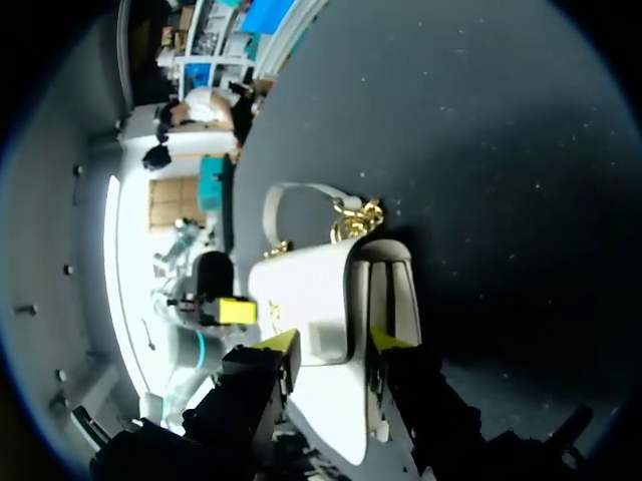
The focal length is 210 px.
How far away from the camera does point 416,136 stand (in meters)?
0.096

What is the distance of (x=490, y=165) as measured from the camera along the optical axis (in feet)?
0.217

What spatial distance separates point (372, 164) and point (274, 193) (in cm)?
17.9

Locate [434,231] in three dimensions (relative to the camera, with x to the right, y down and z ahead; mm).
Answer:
(50, -9, 95)

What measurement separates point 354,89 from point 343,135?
4.1cm

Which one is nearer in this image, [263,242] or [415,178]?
[415,178]

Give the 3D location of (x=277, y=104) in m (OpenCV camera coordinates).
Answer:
(-0.089, -0.236, 0.281)

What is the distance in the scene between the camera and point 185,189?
2.508m

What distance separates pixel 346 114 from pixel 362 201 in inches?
2.92

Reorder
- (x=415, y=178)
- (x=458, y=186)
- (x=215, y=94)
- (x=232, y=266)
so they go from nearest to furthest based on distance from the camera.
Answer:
(x=458, y=186) → (x=415, y=178) → (x=232, y=266) → (x=215, y=94)

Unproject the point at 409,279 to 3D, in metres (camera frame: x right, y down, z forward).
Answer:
(0.040, 0.015, 0.105)

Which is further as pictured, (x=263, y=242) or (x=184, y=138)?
(x=184, y=138)

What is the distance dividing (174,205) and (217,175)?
6.393 feet

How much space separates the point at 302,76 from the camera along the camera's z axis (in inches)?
8.00

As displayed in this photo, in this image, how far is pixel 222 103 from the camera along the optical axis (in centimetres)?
136.3

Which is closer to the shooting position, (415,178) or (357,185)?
(415,178)

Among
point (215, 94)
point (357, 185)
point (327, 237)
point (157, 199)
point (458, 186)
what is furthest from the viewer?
point (157, 199)

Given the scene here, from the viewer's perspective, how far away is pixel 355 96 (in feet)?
0.428

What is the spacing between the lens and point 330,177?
0.550 ft

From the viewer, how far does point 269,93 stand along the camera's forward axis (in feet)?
1.069

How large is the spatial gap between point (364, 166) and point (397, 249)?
0.062 metres

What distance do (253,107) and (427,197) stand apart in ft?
6.417

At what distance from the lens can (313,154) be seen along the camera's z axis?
189 mm
